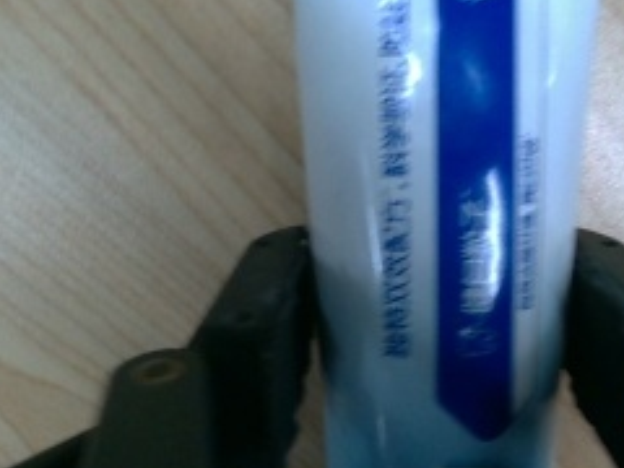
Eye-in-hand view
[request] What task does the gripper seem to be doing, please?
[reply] Grasping a packaged item
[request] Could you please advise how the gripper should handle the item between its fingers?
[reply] Grip it gently but firmly around its sides, so that it neither slips nor gets crushed.
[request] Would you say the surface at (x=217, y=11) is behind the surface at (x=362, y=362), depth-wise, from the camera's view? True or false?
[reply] True
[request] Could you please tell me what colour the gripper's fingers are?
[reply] Black
